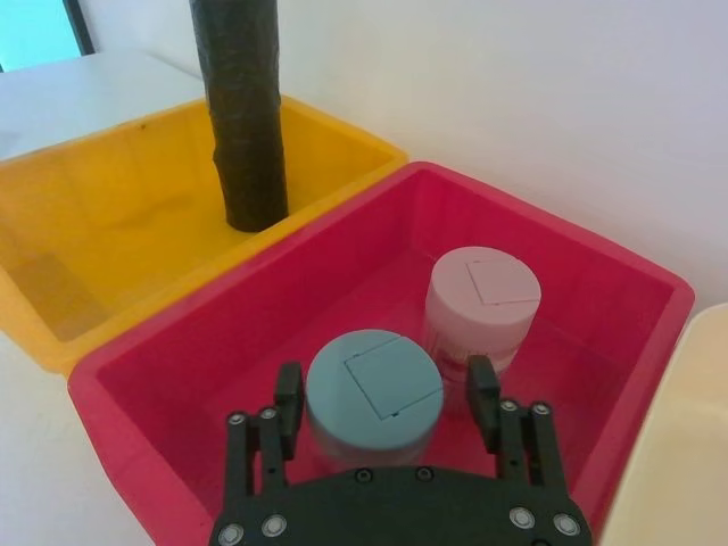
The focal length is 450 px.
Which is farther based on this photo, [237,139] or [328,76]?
[328,76]

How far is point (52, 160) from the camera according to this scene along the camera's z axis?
0.928 ft

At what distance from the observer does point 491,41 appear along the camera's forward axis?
288 mm

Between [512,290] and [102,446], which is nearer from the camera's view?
[102,446]

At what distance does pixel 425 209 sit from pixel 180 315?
174 mm

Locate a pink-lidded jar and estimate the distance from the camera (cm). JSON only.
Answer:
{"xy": [480, 299], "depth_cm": 19.0}

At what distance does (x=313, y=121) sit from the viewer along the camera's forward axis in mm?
339

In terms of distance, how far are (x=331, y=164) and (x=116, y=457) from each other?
9.88 inches

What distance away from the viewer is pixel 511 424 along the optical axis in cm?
14.1

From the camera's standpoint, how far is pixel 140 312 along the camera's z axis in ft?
0.630

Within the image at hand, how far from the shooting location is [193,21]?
0.784ft

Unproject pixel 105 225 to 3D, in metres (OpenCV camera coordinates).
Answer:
(-0.192, -0.035, 0.326)

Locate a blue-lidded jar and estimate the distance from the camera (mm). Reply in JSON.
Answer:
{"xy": [374, 393], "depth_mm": 153}

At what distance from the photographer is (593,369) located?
25.6 cm

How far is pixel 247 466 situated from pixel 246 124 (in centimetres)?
21.0

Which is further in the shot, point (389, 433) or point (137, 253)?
point (137, 253)

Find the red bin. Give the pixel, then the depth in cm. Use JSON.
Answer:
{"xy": [614, 342], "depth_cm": 25.1}

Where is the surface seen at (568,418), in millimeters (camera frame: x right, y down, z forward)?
(108, 77, 237)

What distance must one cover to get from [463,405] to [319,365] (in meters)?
0.098

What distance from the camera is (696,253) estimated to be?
10.65 inches
